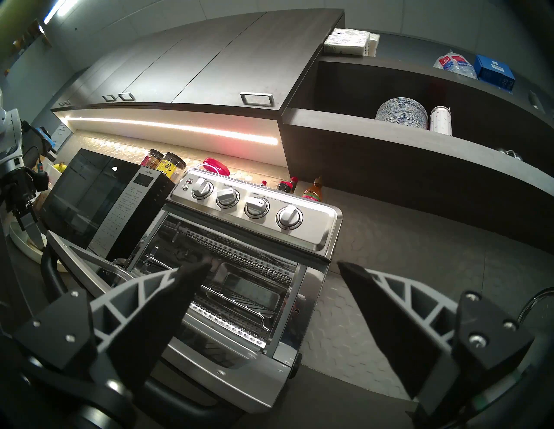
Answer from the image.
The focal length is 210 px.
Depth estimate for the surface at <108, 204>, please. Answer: 49.6 centimeters
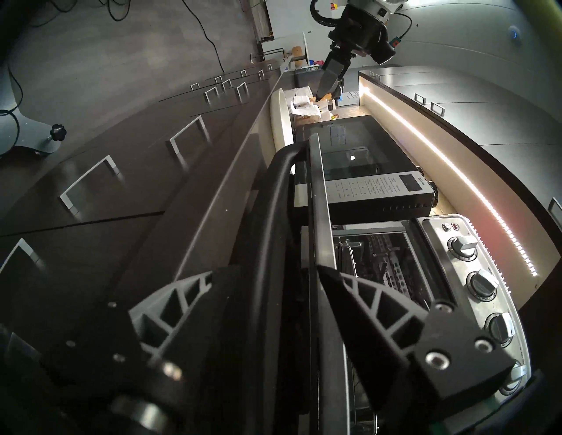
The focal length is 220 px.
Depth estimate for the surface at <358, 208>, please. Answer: 42.9 centimeters
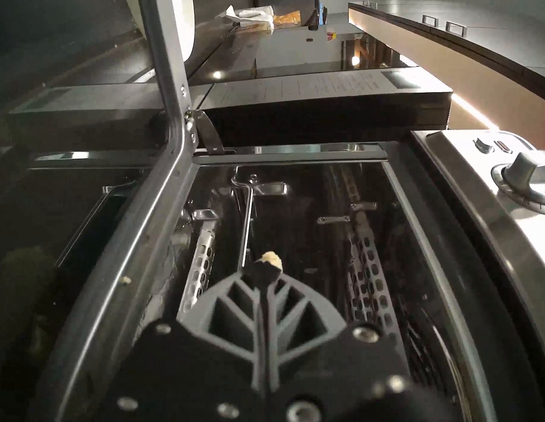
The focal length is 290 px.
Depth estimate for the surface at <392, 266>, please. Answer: 20.0 centimeters
